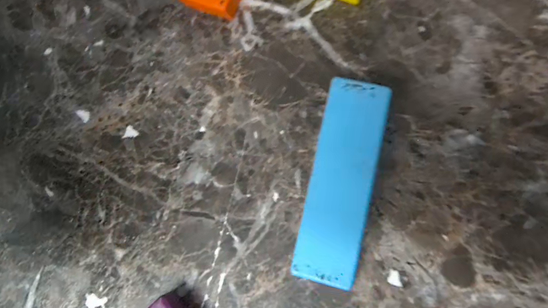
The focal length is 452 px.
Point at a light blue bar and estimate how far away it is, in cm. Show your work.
Pixel: (342, 184)
Endpoints: (310, 177), (372, 190)
Apparent span = sqrt((372 - 310)^2 + (190 - 177)^2) = 63 px
Physical span: about 2.9 cm
Distance from the camera = focal length * physical span / apparent span = 452 * 2.9 / 63 = 20.8 cm
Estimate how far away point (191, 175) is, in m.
0.228
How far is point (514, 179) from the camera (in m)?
0.212
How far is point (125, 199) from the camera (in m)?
0.229
